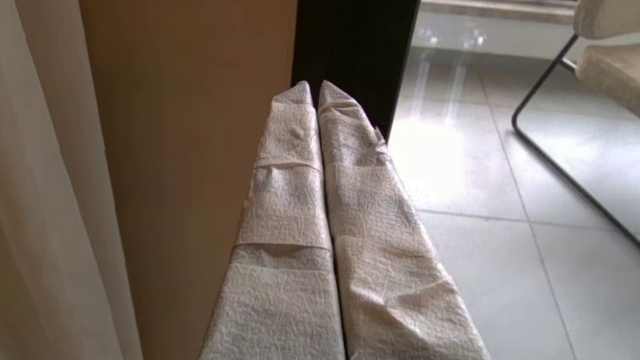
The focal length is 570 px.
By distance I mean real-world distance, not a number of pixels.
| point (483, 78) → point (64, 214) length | 1.9 metres |
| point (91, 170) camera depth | 0.4 metres |
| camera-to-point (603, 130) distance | 2.0 metres |
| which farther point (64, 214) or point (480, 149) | point (480, 149) |
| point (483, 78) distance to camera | 2.1 metres |
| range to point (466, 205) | 1.7 metres |
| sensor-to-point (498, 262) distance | 1.6 metres |
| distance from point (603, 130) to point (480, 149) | 0.5 metres |
